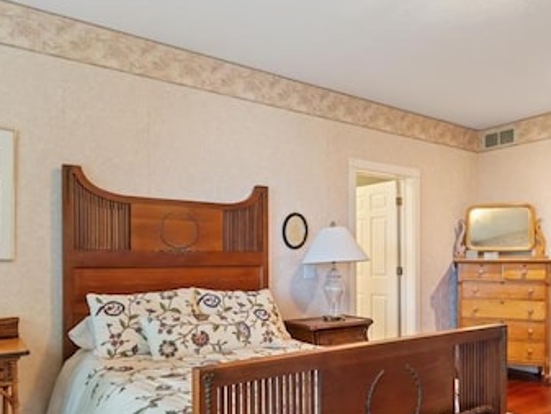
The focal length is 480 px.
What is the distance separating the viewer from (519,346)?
4.58m

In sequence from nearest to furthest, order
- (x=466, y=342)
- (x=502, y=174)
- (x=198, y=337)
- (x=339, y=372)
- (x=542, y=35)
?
(x=339, y=372), (x=466, y=342), (x=198, y=337), (x=542, y=35), (x=502, y=174)

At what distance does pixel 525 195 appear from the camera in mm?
5121

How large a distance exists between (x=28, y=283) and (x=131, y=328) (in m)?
0.69

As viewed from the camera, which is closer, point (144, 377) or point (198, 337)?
point (144, 377)

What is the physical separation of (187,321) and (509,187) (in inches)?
159

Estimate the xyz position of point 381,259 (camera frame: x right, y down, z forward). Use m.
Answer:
(1.16, 0.59, 5.16)

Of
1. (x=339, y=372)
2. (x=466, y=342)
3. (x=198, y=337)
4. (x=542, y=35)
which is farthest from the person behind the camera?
(x=542, y=35)

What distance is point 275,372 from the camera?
146 cm

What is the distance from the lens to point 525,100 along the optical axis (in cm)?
460

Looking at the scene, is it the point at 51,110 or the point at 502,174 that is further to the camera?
the point at 502,174

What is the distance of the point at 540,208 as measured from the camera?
499 centimetres

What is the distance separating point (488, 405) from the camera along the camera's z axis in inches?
81.5

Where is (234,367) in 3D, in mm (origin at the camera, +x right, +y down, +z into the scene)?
(-122, 480, 1381)

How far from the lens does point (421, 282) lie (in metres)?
4.91

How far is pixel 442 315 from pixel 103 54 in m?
4.10

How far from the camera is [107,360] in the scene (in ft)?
8.37

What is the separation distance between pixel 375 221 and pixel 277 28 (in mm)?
2665

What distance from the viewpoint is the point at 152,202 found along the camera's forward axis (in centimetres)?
332

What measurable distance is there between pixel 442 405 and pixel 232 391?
1021mm

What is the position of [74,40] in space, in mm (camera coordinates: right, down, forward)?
(-1265, -1028, 3170)

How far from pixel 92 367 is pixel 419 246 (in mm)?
3513

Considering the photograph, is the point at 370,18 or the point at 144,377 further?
the point at 370,18
